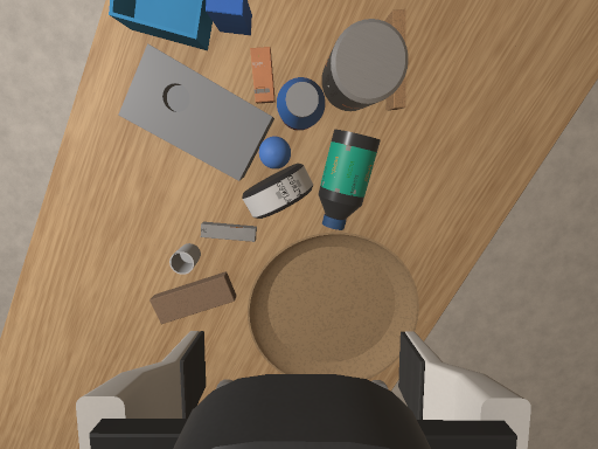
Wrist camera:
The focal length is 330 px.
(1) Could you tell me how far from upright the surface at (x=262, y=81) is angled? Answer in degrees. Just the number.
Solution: 90
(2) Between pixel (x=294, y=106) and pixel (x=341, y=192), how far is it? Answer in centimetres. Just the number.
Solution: 12.7
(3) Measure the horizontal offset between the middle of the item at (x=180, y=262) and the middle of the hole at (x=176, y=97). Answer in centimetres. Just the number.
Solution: 20.3
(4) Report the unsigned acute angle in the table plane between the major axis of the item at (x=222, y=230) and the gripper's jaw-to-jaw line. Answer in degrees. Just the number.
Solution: 6
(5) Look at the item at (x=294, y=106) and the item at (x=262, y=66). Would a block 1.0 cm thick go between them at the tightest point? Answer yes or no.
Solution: No
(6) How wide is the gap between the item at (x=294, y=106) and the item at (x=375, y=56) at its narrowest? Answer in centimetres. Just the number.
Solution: 1.2
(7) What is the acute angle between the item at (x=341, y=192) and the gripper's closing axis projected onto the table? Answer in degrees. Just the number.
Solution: 77
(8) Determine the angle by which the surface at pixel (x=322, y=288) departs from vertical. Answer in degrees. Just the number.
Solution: 90
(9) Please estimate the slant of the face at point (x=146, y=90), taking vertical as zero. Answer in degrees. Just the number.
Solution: 90
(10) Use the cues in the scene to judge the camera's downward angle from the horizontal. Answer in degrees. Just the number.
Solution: 75
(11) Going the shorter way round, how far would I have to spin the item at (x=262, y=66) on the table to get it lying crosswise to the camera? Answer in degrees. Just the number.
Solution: 86
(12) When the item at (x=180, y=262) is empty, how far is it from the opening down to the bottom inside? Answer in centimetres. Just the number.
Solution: 3.5
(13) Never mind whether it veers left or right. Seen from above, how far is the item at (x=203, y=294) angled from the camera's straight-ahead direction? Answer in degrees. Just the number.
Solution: 76
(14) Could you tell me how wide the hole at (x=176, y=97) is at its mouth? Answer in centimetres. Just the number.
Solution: 3.1
